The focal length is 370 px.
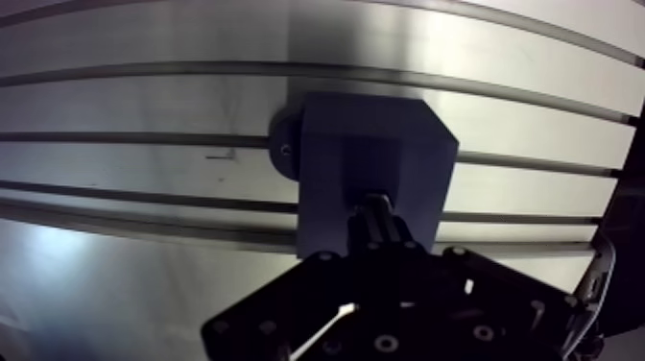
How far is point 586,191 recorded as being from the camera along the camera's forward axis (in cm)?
24.9

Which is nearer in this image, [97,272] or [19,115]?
[19,115]

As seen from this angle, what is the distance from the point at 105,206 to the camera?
27.4 centimetres

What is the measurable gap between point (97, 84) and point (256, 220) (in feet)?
0.510

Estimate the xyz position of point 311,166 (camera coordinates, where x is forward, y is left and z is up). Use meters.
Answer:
(0.170, -0.001, 0.008)

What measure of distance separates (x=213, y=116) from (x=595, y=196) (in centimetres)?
31.9

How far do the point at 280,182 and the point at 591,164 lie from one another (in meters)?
0.254

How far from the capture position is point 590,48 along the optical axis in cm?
19.8

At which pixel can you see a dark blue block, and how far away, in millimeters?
(370, 144), 166 millimeters

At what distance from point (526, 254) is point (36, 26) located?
43.1 centimetres

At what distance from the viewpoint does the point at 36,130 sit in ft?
0.783

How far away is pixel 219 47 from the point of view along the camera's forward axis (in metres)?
0.210

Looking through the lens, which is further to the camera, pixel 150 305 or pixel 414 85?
pixel 150 305

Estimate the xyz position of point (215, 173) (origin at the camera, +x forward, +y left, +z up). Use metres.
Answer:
(0.253, 0.065, 0.008)

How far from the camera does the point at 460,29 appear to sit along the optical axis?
0.652ft

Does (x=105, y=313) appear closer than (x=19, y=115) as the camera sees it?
No

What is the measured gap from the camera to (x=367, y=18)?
0.655 feet

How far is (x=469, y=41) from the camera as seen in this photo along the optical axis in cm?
20.2
